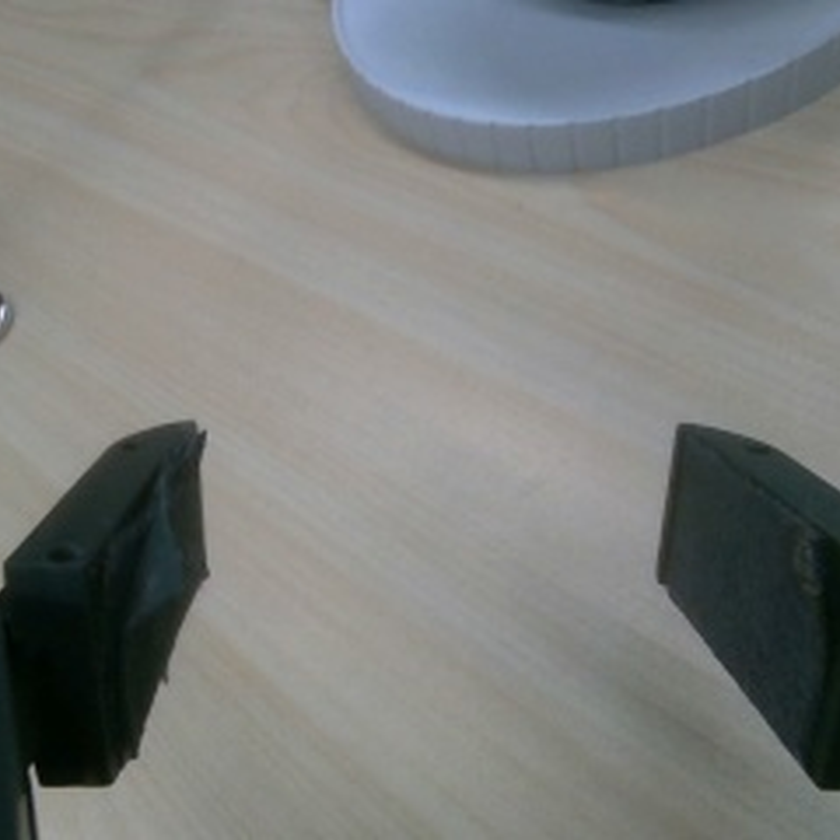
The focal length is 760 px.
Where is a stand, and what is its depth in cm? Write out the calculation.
Position in the image: (600, 82)
Opposite edges: (355, 87), (834, 87)
Apparent span = 834 − 355 = 479 px
True span ≈ 12.9 cm
Distance = focal length × true span ÷ apparent span = 760 × 12.9 ÷ 479 = 20.5 cm
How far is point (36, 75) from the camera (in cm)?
30.9
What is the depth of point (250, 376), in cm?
20.2
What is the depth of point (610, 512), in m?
0.157
